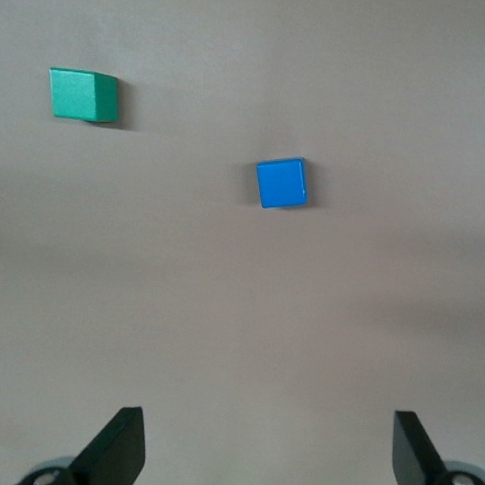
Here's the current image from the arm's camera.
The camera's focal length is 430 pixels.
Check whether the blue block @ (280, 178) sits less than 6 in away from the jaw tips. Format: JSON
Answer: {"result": false}
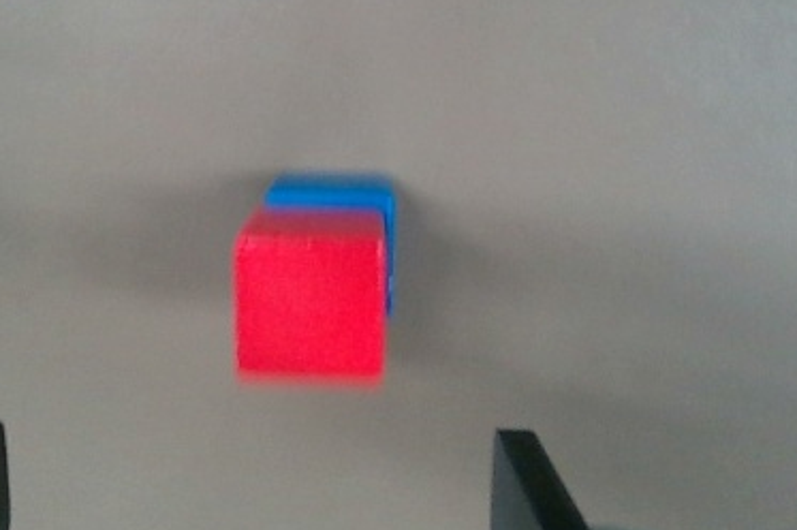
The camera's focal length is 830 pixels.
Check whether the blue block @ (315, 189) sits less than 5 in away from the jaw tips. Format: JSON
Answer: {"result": false}
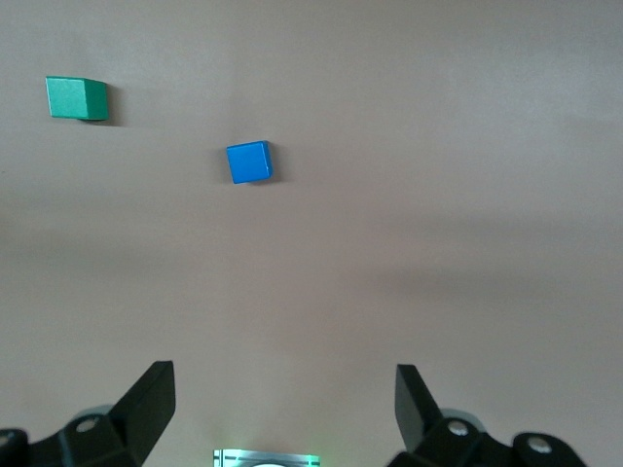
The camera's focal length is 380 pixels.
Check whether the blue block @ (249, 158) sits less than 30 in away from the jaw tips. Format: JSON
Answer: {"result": true}
